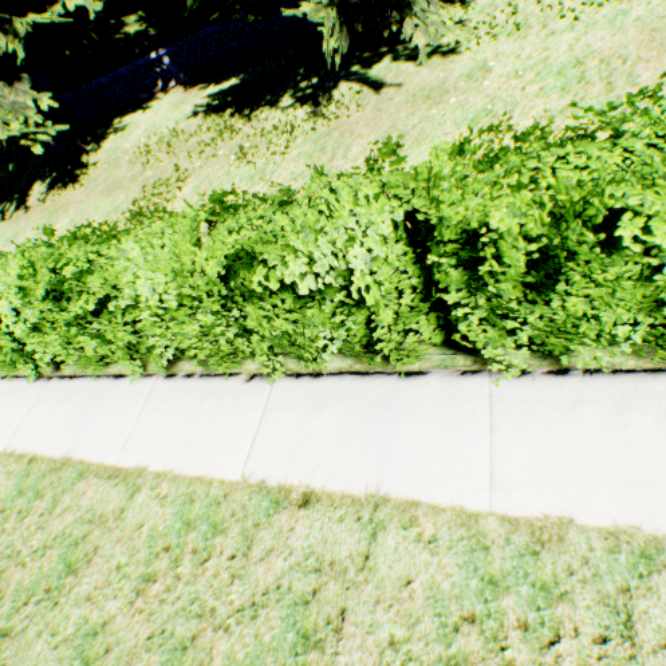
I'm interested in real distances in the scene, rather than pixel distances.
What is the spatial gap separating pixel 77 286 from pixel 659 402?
5192 millimetres

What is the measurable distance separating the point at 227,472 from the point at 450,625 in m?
2.33

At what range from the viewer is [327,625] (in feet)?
10.2

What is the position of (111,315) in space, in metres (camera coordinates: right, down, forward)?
(-2.34, -0.19, 4.50)

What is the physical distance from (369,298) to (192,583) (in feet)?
9.37

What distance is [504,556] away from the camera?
9.64 ft

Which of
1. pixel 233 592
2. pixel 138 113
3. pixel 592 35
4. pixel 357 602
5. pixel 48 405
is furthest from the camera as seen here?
pixel 138 113

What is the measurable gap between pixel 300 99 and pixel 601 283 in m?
8.54

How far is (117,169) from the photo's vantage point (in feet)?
37.6

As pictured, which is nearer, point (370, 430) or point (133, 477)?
point (370, 430)

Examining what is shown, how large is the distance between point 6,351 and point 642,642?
7.53 m

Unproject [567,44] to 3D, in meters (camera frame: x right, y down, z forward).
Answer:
(3.60, -4.43, 6.57)

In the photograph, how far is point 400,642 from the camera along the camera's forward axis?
288cm

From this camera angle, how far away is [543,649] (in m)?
2.60

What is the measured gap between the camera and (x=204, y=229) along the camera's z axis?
755cm

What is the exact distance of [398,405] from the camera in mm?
3926

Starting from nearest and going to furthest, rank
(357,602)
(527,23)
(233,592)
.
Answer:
(357,602) < (233,592) < (527,23)

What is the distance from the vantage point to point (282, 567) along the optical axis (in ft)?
11.4

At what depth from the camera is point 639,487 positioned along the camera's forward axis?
9.48 feet

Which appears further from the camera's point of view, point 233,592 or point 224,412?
point 224,412

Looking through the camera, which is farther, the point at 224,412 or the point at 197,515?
the point at 224,412

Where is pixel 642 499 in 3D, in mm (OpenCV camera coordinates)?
(2019, 1084, 2844)

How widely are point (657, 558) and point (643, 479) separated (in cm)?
48
